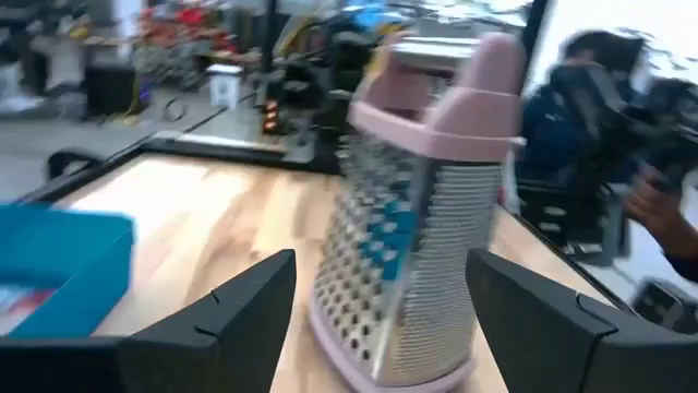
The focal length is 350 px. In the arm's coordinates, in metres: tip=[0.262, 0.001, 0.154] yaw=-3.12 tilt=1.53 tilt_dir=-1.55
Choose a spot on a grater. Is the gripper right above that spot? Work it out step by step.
Grater: pixel (422, 156)
Spot straight below the gripper: below the image
Offset right in the image ≈ 0.028 m
Offset up in the image ≈ 0.100 m
Image right, in the arm's axes = (cos(yaw), sin(yaw)) = (cos(-3.12), sin(-3.12)) = (-1.000, -0.022)
Image up, in the arm's axes = (-sin(yaw), cos(yaw)) = (0.022, -1.000)
Move = offset right * image right + offset up * image up = 0.028 * (-1.000, -0.022) + 0.100 * (0.022, -1.000) = (-0.026, -0.101) m
Goal = tip + move = (0.262, 0.001) + (-0.026, -0.101) = (0.236, -0.100) m
Length of the move = sqrt((-0.026)^2 + (-0.101)^2) = 0.104 m
Lined up (within 0.02 m)? 0.104 >= 0.02, so no
